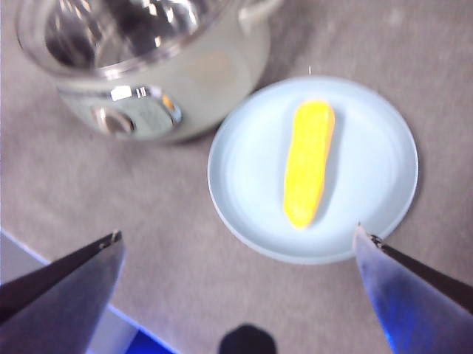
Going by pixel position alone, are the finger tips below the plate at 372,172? Yes.
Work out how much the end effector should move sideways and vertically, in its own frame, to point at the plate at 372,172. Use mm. Shift 128 mm to the right and 44 mm down.
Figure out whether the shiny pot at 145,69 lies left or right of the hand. Hmm, left.
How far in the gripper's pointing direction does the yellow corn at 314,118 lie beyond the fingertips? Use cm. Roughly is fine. Approx. 21 cm.
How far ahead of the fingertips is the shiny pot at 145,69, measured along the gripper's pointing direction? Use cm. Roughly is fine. The shiny pot at 145,69: 18 cm.
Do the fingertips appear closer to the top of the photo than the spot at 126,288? Yes.
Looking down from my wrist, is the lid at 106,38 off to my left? yes
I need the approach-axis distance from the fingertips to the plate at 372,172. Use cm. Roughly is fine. The plate at 372,172 is 19 cm ahead.
